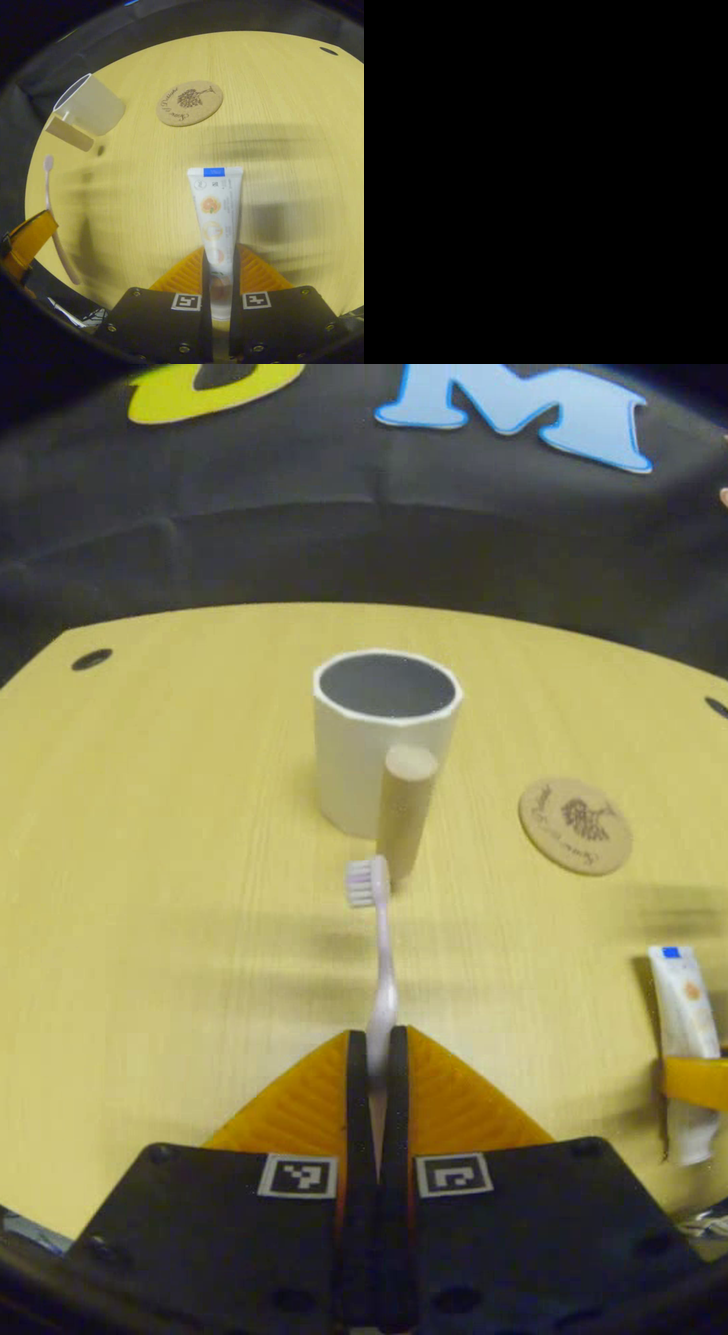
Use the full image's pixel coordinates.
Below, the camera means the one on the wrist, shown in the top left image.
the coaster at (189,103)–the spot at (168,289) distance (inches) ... 8.8
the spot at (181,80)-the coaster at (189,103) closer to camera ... coaster at (189,103)
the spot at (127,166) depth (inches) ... 8.0
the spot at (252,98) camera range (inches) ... 6.4
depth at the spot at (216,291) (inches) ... 4.6
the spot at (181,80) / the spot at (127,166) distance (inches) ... 7.0
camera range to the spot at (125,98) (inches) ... 10.3
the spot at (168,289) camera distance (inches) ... 3.3
